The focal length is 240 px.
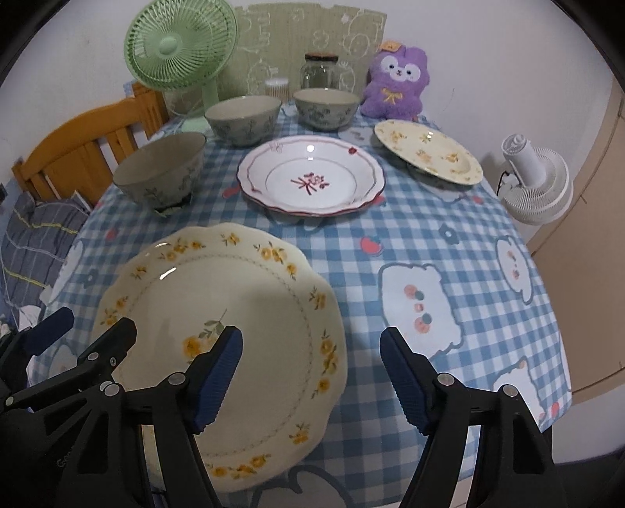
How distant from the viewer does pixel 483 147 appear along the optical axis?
574 millimetres

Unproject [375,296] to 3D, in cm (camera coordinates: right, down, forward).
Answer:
(5.9, 2.5, 21.2)

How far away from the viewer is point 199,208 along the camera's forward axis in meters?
0.268

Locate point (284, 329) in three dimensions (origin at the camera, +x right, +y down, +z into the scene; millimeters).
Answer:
(-20, 46, 179)

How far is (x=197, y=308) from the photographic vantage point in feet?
0.620

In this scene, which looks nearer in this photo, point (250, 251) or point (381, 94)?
point (250, 251)

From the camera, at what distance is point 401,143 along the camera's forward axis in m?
0.370

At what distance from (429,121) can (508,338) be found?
571 mm

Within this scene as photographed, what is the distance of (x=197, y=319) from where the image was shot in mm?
184

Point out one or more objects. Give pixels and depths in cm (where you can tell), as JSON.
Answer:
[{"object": "smaller yellow-flower plate", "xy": [428, 154], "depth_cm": 36.8}, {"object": "white fan", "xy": [535, 184]}, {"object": "purple plush toy", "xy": [397, 84], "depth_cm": 37.6}, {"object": "blue checked tablecloth", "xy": [449, 274], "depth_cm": 23.0}, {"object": "glass jar", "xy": [319, 72]}]

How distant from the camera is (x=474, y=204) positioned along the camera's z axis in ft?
1.007

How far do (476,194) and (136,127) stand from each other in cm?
85.7

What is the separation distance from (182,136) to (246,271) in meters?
0.220

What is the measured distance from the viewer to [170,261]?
0.198m

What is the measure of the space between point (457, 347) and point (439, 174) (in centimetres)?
23.3

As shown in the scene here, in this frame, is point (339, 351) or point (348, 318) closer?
point (339, 351)

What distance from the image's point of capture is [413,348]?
18.5 cm

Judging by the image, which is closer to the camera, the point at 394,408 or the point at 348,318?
the point at 394,408
